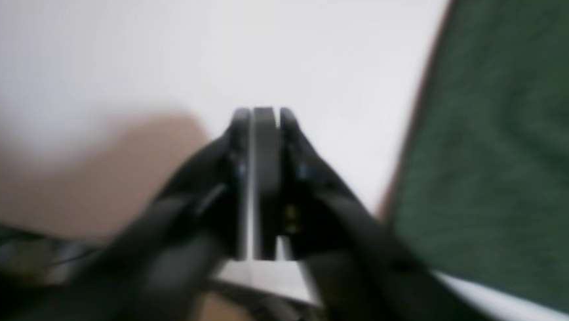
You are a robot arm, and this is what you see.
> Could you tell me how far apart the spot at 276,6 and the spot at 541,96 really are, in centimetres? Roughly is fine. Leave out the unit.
12
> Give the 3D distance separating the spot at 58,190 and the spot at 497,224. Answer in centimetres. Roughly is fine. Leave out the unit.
20
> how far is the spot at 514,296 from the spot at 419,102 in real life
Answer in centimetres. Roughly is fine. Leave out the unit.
9
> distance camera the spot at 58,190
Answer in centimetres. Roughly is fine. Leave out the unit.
16
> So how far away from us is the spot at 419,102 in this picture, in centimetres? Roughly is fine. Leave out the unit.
16
